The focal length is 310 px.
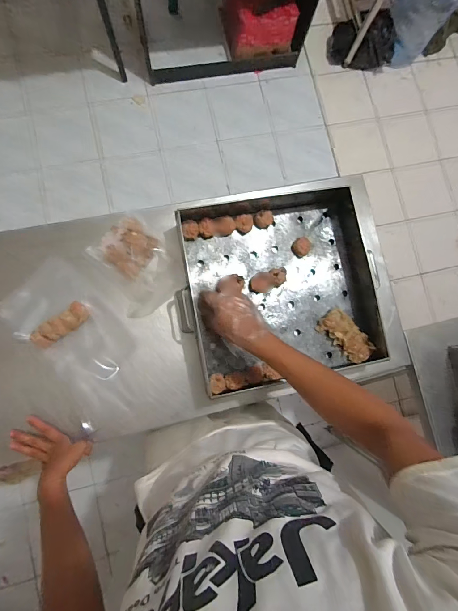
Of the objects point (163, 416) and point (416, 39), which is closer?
point (163, 416)

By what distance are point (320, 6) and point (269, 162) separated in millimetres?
919

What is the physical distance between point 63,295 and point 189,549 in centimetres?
59.5

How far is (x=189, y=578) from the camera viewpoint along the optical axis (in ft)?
0.892

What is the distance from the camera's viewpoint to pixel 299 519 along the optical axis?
0.308m

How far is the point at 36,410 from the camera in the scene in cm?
66.5

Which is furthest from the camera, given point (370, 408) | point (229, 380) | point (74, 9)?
point (74, 9)

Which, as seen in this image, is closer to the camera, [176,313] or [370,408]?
[370,408]

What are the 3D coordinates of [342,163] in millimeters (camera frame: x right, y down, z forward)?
(745, -936, 2057)

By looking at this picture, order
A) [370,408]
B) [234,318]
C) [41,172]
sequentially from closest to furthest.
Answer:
[370,408] < [234,318] < [41,172]

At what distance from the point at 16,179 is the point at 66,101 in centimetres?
46.8

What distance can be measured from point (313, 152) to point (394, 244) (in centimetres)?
64.3

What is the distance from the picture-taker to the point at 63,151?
1571 mm

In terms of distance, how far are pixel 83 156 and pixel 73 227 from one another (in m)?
1.121

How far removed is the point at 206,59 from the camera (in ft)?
5.569

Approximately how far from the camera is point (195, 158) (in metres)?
1.638

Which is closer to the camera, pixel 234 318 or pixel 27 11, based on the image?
pixel 234 318

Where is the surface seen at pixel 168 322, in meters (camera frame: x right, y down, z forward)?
(-0.140, 0.040, 0.722)

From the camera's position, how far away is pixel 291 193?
770 mm

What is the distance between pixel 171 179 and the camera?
163.3 centimetres

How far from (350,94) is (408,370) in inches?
69.13

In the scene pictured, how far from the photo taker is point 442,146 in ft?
5.683

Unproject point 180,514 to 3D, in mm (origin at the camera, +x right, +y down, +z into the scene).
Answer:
(-60, 257, 385)
